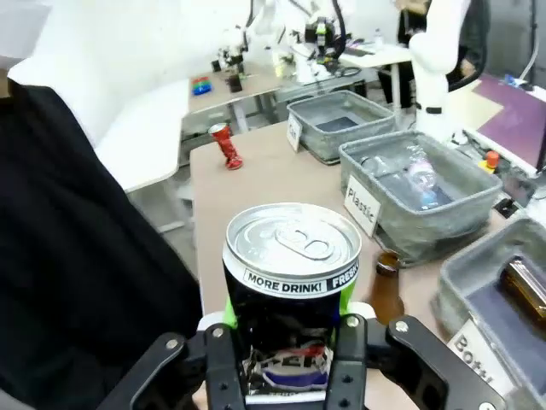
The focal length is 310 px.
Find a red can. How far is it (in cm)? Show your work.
Pixel: (228, 145)
Endpoints: (216, 123), (238, 169)
Apparent span = √((238 − 216)² + (169 − 123)²) = 51 px
True span ≈ 13.8 cm
Depth = focal length × true span ÷ apparent span = 310 × 13.8 ÷ 51 = 83.9 cm
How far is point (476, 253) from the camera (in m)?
0.390
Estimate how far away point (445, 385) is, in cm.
7.1
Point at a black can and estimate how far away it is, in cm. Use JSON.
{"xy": [290, 283], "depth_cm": 10.6}
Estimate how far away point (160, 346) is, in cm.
10.1
